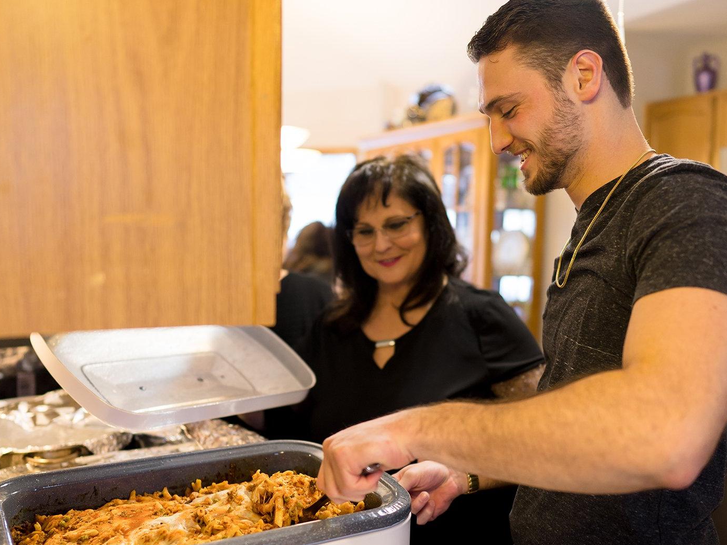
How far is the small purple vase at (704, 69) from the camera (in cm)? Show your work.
Edge pixels: (706, 52), (703, 92)
True size ≈ 21.2 cm
Size in pixels = √((706 - 703)² + (92 - 52)²) = 40 px
Focal length ≈ 710 px
Distance from the camera = focal length · true size / size in pixels = 710 · 21.2 / 40 = 376.3 cm
